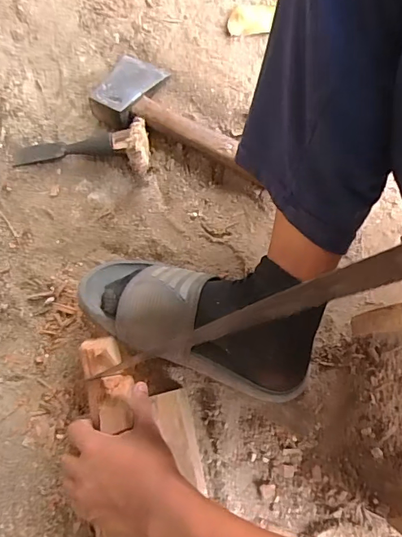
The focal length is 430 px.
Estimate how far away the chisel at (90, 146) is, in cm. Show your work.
Endpoints: (16, 153), (150, 162)
Physical span ≈ 17.7 cm
Apparent span = √((150 − 16)² + (162 − 153)²) = 134 px
Depth = focal length × physical span ÷ apparent span = 430 × 17.7 ÷ 134 = 56.8 cm
